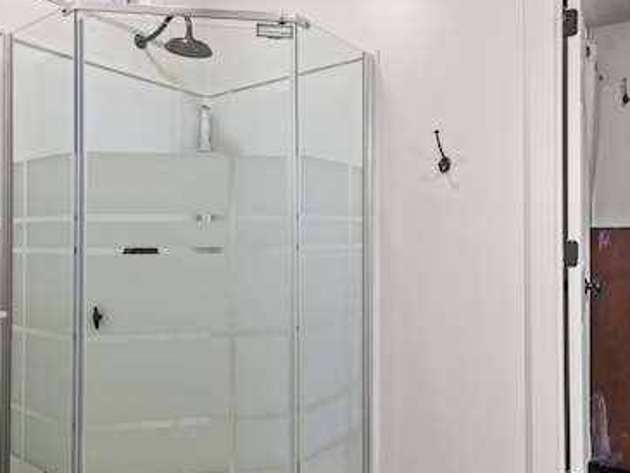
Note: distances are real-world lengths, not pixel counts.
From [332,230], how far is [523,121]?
0.72 m

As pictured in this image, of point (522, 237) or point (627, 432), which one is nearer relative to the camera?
point (522, 237)

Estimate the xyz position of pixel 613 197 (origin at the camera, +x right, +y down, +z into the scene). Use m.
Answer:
(1.82, -0.24, 3.15)

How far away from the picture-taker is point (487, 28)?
1.72 m

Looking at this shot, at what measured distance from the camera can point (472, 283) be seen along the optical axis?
177 cm

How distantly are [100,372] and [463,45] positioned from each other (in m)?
1.57

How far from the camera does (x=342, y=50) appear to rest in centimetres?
187

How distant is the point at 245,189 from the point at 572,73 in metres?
1.11

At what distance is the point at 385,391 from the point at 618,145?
2252mm

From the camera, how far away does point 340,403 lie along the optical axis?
6.14 feet

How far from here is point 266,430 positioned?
5.52 ft

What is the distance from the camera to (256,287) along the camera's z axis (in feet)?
5.46

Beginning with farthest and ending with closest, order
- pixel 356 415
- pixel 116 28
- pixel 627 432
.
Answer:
pixel 627 432
pixel 356 415
pixel 116 28

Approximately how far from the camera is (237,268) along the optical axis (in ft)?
5.39

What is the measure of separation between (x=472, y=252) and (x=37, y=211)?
144 centimetres

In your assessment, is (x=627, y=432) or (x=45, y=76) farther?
(x=627, y=432)

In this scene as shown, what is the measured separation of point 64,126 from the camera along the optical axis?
1.56m

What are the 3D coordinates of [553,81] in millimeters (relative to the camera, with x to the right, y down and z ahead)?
(744, -483, 1605)

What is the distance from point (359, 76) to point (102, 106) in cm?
90

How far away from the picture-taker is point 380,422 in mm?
1967

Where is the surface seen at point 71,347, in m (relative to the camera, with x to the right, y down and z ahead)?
(-0.72, 0.33, 1.55)

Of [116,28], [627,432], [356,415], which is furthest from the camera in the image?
[627,432]

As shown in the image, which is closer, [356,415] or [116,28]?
[116,28]
